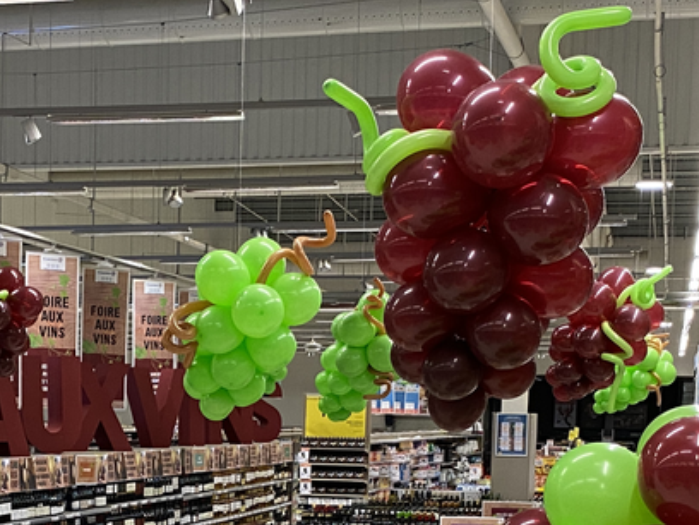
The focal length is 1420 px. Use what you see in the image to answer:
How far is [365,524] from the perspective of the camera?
58.4ft

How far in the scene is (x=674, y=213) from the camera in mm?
24365

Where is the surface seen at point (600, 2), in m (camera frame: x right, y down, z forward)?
(2.04, -2.14, 12.07)

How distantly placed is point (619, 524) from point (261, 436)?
1323 cm

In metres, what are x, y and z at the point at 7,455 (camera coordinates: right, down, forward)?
(-2.51, 1.42, 10.26)

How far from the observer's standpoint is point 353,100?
4.47m

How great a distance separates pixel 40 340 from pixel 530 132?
8837 millimetres

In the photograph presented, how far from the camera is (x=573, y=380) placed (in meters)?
8.24

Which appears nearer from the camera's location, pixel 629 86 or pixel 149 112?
pixel 149 112

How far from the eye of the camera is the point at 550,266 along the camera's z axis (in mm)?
4130

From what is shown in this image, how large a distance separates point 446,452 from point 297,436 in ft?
18.6

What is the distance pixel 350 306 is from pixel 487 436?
317 inches

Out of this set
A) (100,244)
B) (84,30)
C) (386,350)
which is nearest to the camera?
(386,350)

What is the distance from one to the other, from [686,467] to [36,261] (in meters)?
9.62

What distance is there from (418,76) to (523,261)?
66 centimetres

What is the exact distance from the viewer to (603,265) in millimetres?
27373

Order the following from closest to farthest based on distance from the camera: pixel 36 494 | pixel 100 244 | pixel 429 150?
pixel 429 150 < pixel 36 494 < pixel 100 244

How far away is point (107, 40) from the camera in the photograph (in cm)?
1367

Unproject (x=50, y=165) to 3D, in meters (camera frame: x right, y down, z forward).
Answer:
(-3.68, -1.20, 17.29)

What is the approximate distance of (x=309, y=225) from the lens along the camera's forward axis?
18389mm

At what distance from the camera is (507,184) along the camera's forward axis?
3828 millimetres

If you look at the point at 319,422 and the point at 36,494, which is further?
the point at 319,422

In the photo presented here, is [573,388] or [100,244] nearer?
[573,388]
